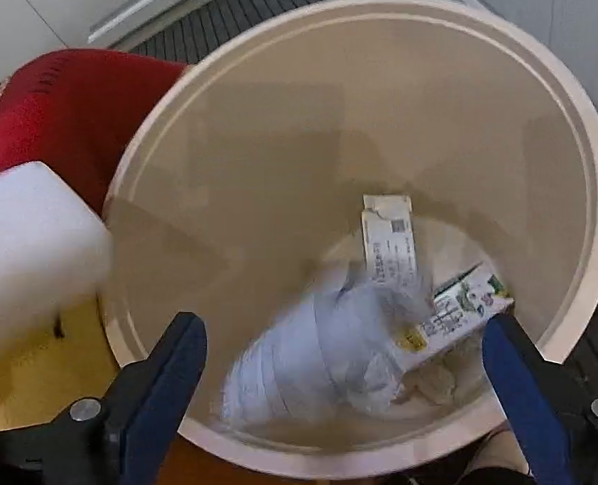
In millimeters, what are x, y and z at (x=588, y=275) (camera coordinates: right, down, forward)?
(103, 14, 132)

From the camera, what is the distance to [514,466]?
0.379 meters

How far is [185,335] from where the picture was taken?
105mm

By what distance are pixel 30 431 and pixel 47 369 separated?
90mm

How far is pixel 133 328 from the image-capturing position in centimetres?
20.4

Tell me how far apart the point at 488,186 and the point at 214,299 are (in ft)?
0.723

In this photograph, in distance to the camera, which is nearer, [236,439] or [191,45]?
[236,439]

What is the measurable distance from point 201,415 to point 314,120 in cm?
22.5

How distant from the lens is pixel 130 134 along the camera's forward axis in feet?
0.936

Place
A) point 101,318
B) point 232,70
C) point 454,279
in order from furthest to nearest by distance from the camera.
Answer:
point 454,279
point 232,70
point 101,318

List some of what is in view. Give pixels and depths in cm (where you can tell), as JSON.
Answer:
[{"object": "cream bin", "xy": [583, 129], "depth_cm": 15.7}, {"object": "white printed packet", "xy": [313, 356]}]

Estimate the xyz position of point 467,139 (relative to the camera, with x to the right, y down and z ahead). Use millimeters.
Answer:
(119, -72, 288)

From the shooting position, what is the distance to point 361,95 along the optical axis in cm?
29.8

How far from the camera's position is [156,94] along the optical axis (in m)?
0.316

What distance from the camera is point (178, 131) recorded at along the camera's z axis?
27.1 centimetres

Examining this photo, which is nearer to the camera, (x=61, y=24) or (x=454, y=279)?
(x=454, y=279)

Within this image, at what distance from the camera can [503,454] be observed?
1.319 ft

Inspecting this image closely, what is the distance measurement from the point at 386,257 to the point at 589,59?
365mm
